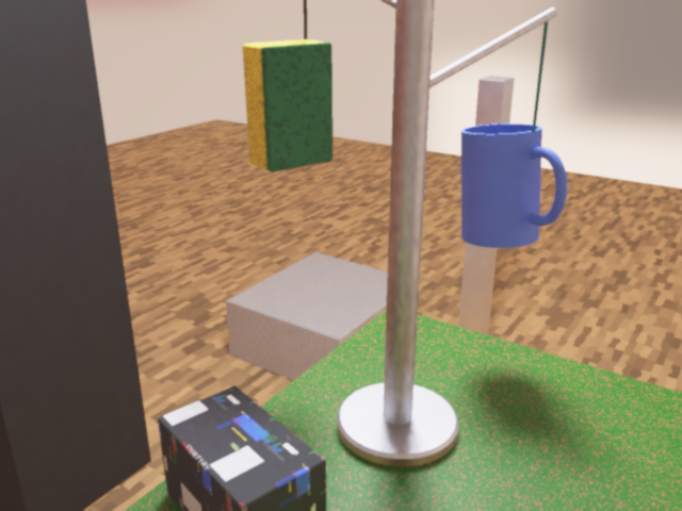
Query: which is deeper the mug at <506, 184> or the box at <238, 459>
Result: The mug
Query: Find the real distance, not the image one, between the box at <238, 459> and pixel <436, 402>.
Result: 23.1 cm
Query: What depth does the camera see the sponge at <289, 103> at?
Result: 54.8 cm
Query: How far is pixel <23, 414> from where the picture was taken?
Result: 147.1 cm
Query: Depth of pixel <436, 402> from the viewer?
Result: 61.6 cm
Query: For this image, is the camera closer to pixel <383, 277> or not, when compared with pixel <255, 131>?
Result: No
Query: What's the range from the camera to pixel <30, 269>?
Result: 140.5 cm
